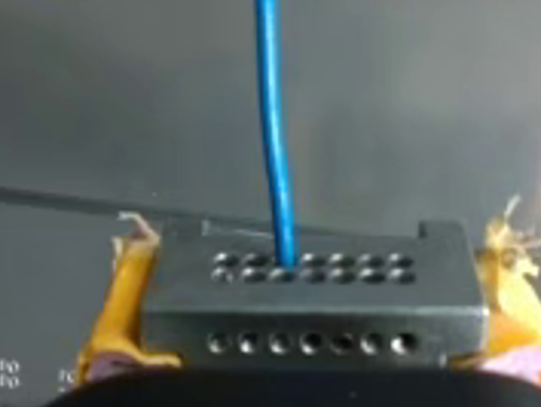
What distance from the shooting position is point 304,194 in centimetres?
24.7

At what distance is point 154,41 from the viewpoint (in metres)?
0.258

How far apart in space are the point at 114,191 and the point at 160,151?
19 mm

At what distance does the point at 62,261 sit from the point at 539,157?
142 mm

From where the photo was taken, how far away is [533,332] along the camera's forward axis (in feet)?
0.375

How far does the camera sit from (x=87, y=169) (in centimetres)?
27.0

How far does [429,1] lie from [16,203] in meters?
0.135

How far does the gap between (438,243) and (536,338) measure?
1.8 centimetres

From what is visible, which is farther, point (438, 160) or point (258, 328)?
point (438, 160)

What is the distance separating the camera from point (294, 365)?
0.372ft

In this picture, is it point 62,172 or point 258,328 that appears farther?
point 62,172

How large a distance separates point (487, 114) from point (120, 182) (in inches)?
4.17

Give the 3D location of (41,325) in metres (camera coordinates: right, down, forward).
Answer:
(-0.070, 0.037, 0.284)

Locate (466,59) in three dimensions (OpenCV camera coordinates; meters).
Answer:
(0.049, -0.036, 0.229)

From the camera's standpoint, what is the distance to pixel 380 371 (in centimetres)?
8.9

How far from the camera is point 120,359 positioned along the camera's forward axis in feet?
0.374

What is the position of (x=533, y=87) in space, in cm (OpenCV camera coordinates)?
(6.4, -2.9, 22.4)

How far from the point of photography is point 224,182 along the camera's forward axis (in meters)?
0.257

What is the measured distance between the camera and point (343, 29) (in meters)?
0.238

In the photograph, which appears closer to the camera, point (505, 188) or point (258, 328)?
point (258, 328)
